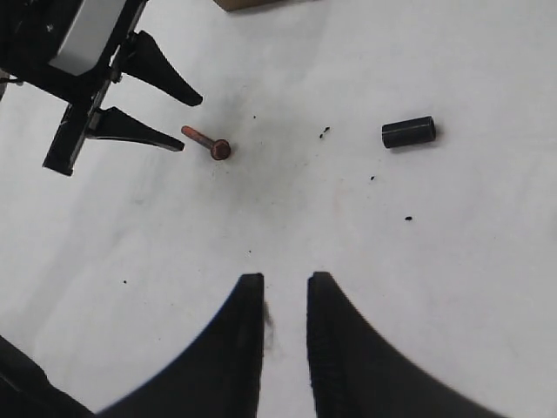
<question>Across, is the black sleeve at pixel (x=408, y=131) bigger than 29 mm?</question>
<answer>No</answer>
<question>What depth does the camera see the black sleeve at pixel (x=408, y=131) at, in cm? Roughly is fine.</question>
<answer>Approximately 30 cm</answer>
